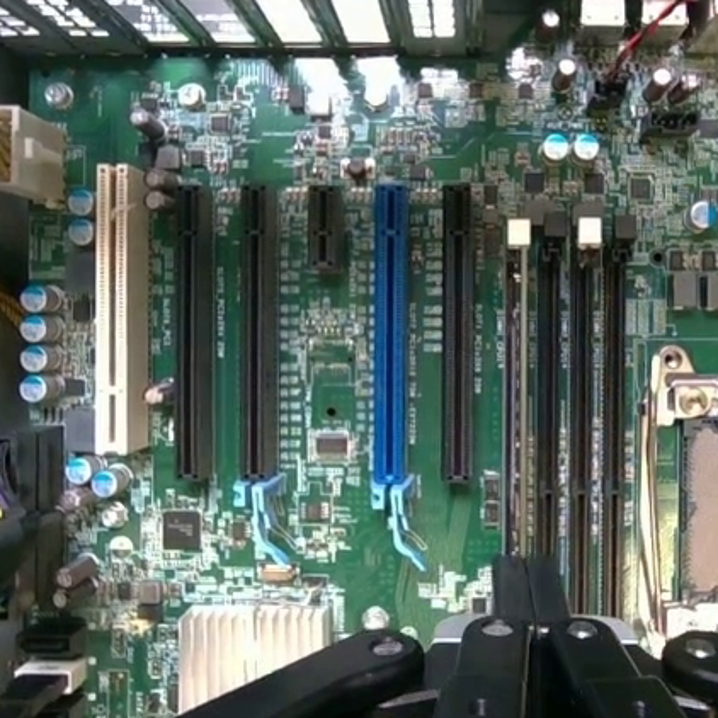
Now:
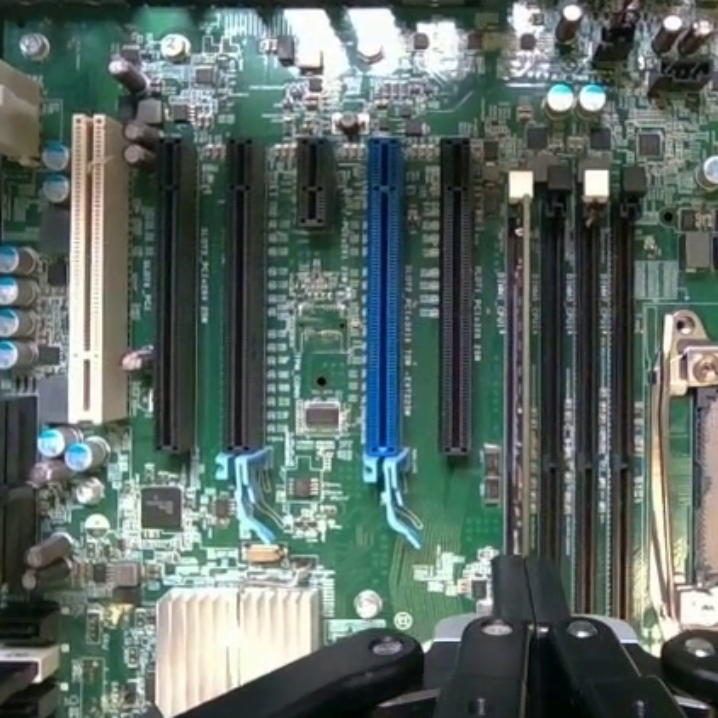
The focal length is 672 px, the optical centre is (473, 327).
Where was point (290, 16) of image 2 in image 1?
[300, 65]
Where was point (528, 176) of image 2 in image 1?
[526, 223]
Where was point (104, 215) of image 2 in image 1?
[127, 258]
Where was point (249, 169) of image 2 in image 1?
[263, 214]
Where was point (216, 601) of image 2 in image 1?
[234, 618]
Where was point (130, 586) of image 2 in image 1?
[153, 603]
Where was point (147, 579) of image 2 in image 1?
[168, 597]
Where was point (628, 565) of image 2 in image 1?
[619, 583]
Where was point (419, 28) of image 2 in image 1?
[423, 77]
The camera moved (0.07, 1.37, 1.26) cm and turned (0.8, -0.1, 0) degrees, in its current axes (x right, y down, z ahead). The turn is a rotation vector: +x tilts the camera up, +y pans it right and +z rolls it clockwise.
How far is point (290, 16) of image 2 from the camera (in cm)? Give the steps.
In image 1: (300, 65)
Lens distortion: small
With the camera's turn undone = (300, 65) rotated by (-0.8, 0.1, 0) degrees = (302, 76)
Shift in y = 76 - 16 = 60 px
Pixels from centre = 76 - 327 = -251 px
Depth = (focal length * move down - pixels from centre * move ahead) / shift = (672 * 1.37 - (-251) * 1.26) / 60 = (920.64 - (-316.26)) / 60 = 1236.9 / 60 = 20.6 cm
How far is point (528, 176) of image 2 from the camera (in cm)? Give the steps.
In image 1: (526, 223)
Lens distortion: small
With the camera's turn undone = (526, 223) rotated by (-0.8, 0.1, 0) degrees = (527, 233)
Shift in y = 233 - 176 = 57 px
Pixels from centre = 233 - 327 = -94 px
Depth = (focal length * move down - pixels from centre * move ahead) / shift = (672 * 1.37 - (-94) * 1.26) / 57 = (920.64 - (-118.44)) / 57 = 1039.08 / 57 = 18.2 cm
